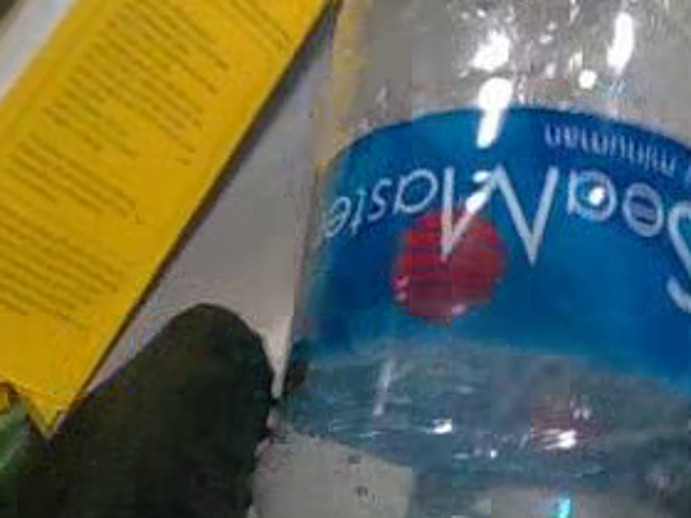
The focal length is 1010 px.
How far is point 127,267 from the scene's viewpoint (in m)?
0.148

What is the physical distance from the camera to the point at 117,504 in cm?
7.3

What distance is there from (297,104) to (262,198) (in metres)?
0.019

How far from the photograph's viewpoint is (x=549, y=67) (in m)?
0.090

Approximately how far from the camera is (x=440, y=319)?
0.273ft

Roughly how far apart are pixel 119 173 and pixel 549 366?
81 millimetres

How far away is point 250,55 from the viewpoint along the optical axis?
0.150m

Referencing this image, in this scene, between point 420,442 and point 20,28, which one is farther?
point 20,28

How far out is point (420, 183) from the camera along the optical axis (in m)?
0.088

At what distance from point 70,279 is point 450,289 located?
7.6 centimetres

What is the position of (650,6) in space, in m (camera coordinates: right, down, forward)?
(0.029, -0.024, 0.095)

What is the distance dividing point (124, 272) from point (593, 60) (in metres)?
0.082

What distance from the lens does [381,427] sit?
84mm

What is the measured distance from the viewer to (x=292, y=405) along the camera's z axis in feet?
0.303

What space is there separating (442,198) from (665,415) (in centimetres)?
2.6

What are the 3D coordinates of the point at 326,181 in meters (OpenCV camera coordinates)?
(-0.002, -0.008, 0.101)

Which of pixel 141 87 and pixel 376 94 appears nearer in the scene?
pixel 376 94

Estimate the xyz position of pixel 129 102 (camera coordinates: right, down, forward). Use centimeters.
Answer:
(-2.9, -2.1, 14.1)

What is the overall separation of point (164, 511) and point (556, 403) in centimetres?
3.2

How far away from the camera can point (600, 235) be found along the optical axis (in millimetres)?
83
